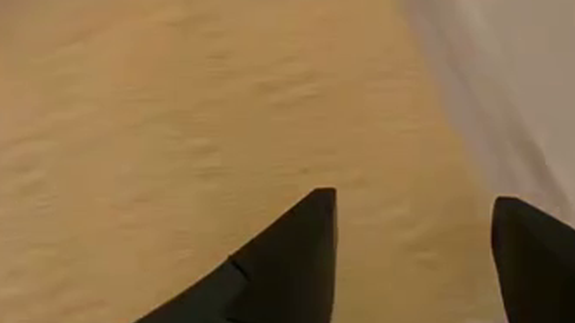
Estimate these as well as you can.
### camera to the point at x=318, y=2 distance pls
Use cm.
Around 14.7 cm.

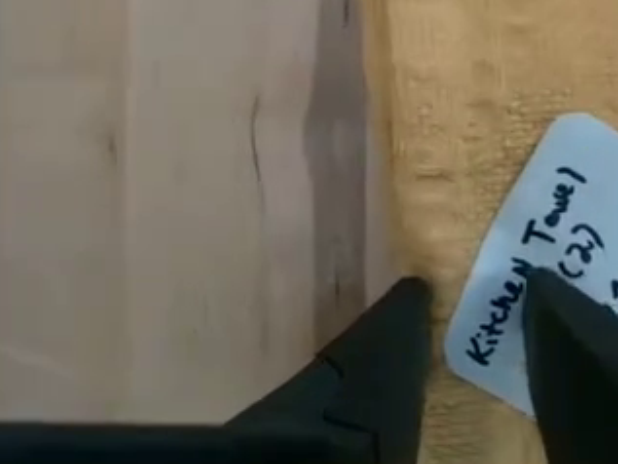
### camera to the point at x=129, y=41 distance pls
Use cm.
Around 12.3 cm.

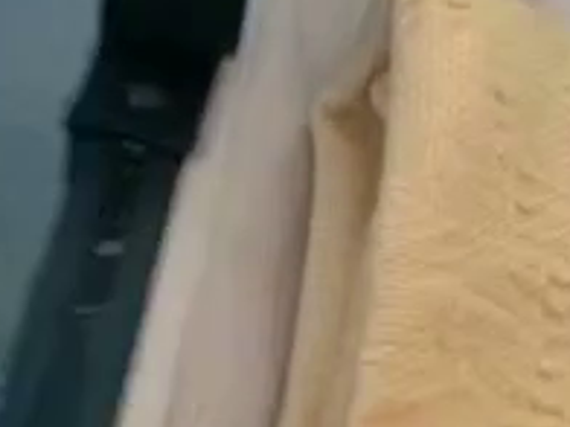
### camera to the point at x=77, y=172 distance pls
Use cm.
Around 18.6 cm.

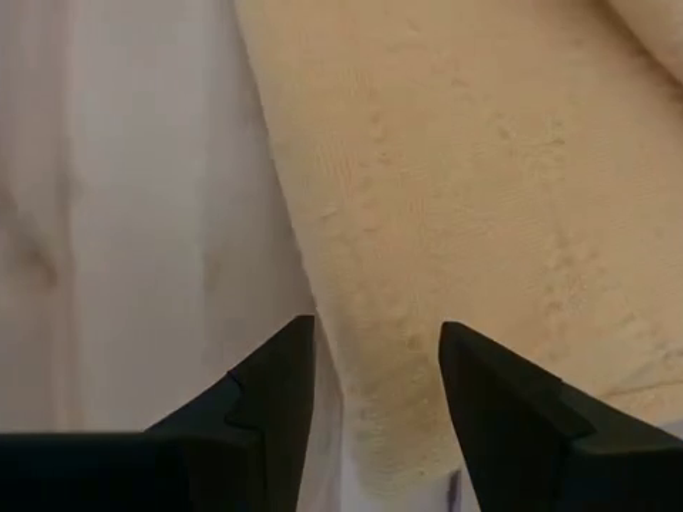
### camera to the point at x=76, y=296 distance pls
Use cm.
Around 13.8 cm.

